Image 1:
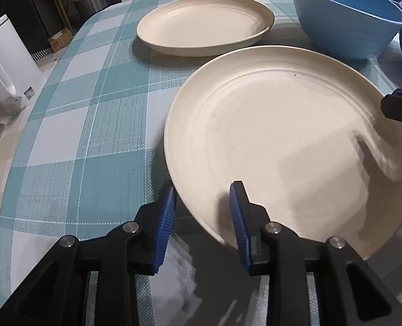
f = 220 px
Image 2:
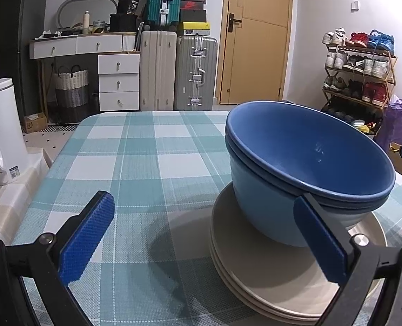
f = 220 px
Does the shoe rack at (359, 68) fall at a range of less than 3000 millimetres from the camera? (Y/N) Y
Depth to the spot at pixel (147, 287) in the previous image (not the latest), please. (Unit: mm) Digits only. 141
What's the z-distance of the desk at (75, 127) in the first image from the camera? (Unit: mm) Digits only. 232
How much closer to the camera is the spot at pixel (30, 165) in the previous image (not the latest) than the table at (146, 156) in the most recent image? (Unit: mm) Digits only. 217
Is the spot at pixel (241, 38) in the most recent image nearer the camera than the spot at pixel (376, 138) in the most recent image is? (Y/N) N
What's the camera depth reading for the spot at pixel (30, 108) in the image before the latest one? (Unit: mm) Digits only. 430
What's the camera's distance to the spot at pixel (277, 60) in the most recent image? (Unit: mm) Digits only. 2788
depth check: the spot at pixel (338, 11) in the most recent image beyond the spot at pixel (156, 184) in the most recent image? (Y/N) Y
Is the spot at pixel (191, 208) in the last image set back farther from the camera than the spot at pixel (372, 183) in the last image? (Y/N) Y
